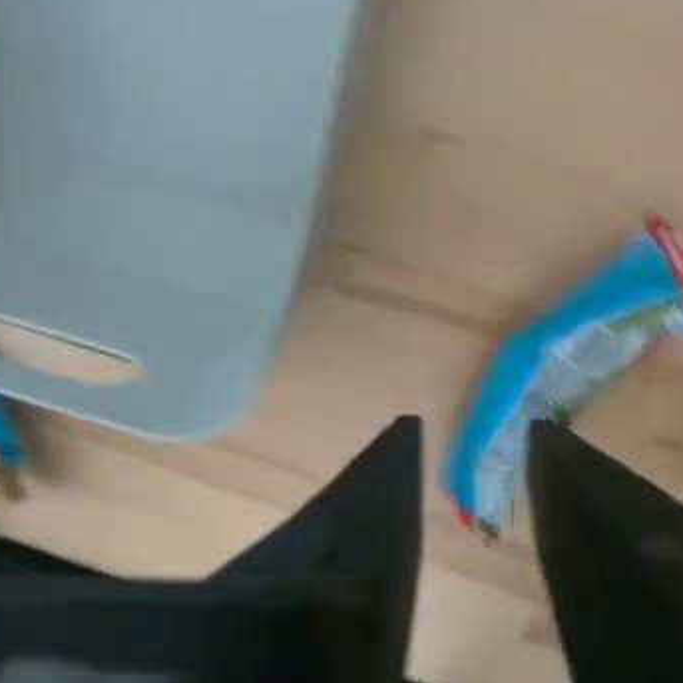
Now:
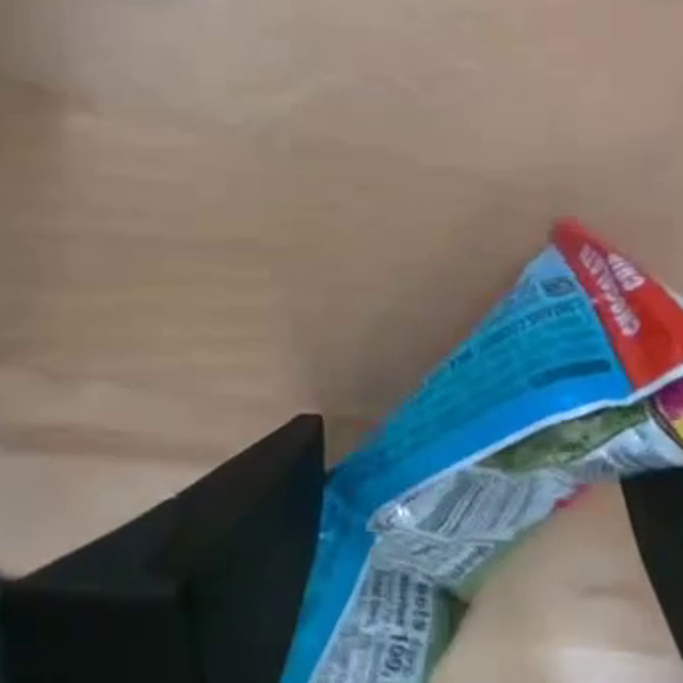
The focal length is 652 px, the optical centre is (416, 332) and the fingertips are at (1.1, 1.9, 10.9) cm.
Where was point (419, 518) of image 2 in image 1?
[566, 353]
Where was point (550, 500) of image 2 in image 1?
[633, 352]
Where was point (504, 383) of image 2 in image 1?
[617, 285]
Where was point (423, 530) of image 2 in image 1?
[567, 360]
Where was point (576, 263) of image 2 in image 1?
[654, 234]
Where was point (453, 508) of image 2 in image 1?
[583, 350]
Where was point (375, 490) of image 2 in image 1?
[546, 333]
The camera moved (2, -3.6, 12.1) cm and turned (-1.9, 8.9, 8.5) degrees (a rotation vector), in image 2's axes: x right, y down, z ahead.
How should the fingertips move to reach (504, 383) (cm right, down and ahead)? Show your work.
Match in image 1: (617, 285)
Lens distortion: small
With the camera's turn undone = (617, 285) rotated by (1.9, -8.9, -8.5) degrees = (501, 244)
Disparity in y = 244 − 383 = -139 px
Pixels from centre = 244 − 332 = -88 px
Depth = (focal length × move down − pixels from centre × move ahead) / disparity = (652 × (-3.6) − (-88) × 12.1) / (-139) = (-2347.2 − (-1064.8)) / (-139) = -1282.4 / (-139) = 9.2 cm
Right of the camera = (x − centre x) × depth / focal length = (504 − 416) × 9.2 / 652 = 1.2 cm
Down from the camera = (y − centre y) × depth / focal length = (383 − 332) × 9.2 / 652 = 0.7 cm
From the fingertips = (right, down, depth) − fingertips = (1.2, 0.7, 9.2) − (1.1, 1.9, 10.9) = (0.1, -1.2, -1.7) cm
Between the fingers? maybe
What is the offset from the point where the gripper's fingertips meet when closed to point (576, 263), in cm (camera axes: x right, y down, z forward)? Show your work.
Match in image 1: (654, 234)
Lens distortion: small
With the camera's turn undone = (654, 234) rotated by (1.9, -8.9, -8.5) degrees = (528, 191)
Disparity in y = 191 − 263 = -72 px
Pixels from centre = 191 − 332 = -141 px
Depth = (focal length × move down − pixels from centre × move ahead) / disparity = (652 × (-3.6) − (-141) × 12.1) / (-72) = (-2347.2 − (-1706.1)) / (-72) = -641.1 / (-72) = 8.9 cm
Right of the camera = (x − centre x) × depth / focal length = (576 − 416) × 8.9 / 652 = 2.2 cm
Down from the camera = (y − centre y) × depth / focal length = (263 − 332) × 8.9 / 652 = -0.9 cm
From the fingertips = (right, down, depth) − fingertips = (2.2, -0.9, 8.9) − (1.1, 1.9, 10.9) = (1.1, -2.8, -2.0) cm
Between the fingers? no
